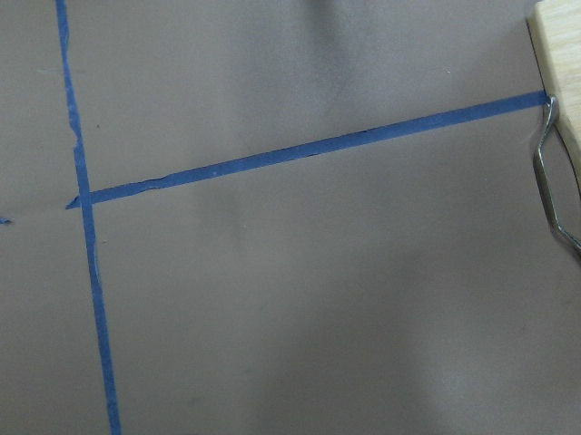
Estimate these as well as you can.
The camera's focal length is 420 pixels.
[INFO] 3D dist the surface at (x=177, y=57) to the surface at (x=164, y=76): 1.8 centimetres
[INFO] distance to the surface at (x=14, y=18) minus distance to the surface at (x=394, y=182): 6.8 centimetres
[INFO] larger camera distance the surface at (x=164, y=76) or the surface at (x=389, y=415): the surface at (x=164, y=76)
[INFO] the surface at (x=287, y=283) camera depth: 31.2 centimetres
